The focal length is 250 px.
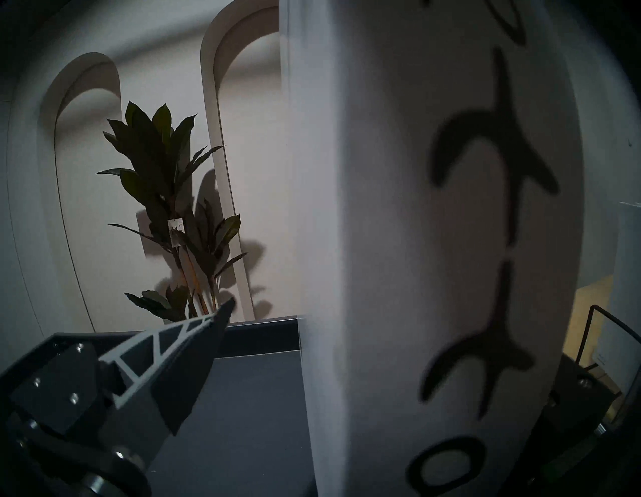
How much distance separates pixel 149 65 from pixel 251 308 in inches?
58.26

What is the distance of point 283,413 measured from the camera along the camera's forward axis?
24.8 centimetres

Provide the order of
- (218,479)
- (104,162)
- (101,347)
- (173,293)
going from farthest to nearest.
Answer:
(104,162) > (173,293) > (101,347) > (218,479)

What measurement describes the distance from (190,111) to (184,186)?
1.237 feet

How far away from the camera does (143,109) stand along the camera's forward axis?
1110mm

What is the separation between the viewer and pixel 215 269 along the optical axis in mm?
1251

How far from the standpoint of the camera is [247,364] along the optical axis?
0.337 metres

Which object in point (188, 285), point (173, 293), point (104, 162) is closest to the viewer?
point (173, 293)

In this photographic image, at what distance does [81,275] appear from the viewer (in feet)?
4.811

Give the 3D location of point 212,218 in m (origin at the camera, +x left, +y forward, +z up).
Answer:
(0.510, 1.196, 0.142)

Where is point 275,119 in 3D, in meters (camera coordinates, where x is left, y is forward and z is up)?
(0.215, 1.321, 0.712)

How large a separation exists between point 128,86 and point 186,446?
162.6 cm

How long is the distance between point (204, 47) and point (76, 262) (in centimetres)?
163.5

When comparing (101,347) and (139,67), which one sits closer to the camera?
(101,347)

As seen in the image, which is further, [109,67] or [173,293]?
[109,67]

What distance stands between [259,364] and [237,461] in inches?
5.65

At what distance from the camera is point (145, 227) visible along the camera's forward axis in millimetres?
1237

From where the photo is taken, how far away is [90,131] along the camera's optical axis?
1280 mm

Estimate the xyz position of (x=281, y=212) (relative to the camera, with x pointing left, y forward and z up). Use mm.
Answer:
(193, 1423, 202)

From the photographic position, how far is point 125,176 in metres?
0.894

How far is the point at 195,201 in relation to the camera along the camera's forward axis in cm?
121.0

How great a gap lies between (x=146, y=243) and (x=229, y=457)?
136.4 centimetres

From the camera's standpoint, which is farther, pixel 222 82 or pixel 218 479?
pixel 222 82
